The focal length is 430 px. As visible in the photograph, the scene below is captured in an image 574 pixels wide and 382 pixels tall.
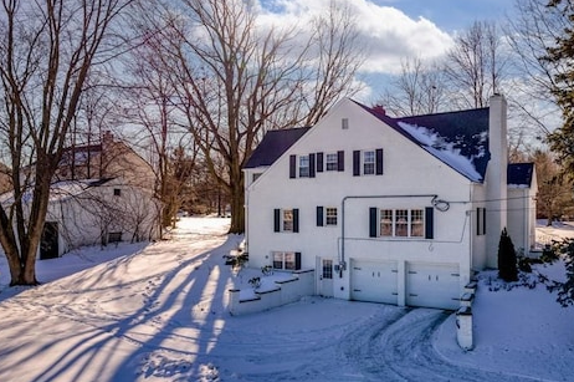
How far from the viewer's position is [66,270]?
21.8 m

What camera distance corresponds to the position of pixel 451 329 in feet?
39.4

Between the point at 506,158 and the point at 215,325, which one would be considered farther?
the point at 506,158

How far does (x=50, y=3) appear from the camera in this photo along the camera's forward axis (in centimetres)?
1824

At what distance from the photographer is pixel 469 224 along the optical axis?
46.7 feet

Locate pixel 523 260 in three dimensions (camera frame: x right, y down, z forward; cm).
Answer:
(944, 277, 1643)

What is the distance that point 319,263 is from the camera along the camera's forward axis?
17249 millimetres

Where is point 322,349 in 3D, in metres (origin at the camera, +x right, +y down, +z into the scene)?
(0.92, 4.08, 10.93)

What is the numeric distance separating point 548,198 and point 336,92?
966 inches

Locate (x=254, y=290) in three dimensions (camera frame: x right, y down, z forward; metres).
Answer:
(-1.13, 3.49, 15.10)

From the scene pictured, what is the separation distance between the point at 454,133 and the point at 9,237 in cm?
1899

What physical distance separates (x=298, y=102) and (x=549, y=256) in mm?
23578

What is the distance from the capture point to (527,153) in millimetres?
44180

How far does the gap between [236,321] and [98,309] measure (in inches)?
193

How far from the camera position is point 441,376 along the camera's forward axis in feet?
29.7

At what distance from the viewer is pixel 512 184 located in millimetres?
19483

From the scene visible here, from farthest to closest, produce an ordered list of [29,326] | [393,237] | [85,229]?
1. [85,229]
2. [393,237]
3. [29,326]

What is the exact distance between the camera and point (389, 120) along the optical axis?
17879mm

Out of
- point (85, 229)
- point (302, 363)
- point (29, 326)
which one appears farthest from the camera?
point (85, 229)

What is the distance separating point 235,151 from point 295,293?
56.2 ft

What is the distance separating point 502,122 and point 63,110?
1790 cm

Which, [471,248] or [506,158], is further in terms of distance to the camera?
[506,158]

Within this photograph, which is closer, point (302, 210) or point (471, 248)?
point (471, 248)
